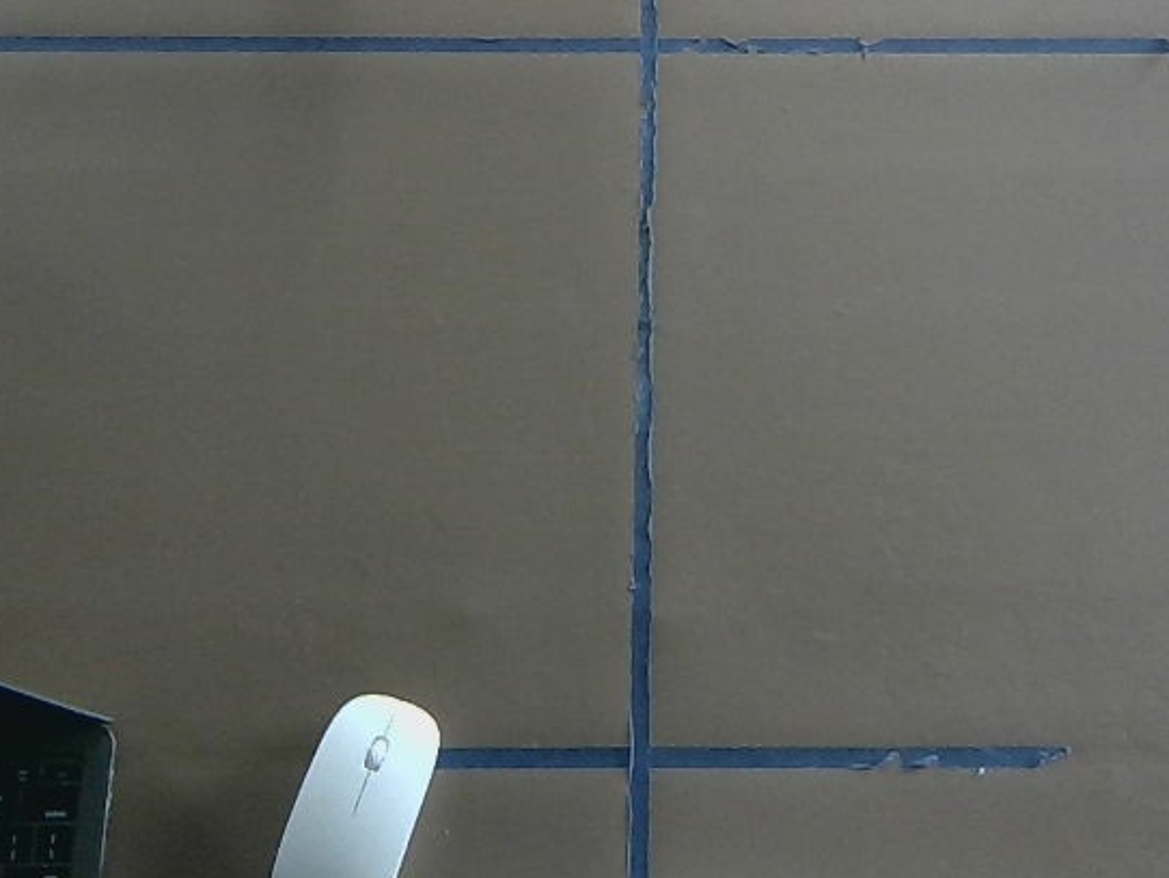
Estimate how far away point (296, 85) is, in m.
0.886
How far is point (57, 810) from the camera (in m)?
0.735
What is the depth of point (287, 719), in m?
0.760
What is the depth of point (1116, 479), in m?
0.806
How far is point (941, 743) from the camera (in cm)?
76.0
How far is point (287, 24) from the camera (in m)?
0.897
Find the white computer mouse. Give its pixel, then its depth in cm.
(369, 773), 72.9 cm
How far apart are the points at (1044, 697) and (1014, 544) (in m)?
0.077
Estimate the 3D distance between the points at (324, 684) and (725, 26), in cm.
42.9
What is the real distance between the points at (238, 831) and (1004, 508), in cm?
41.9
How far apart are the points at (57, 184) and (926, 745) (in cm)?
56.6
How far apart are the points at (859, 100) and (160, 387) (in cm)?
42.6
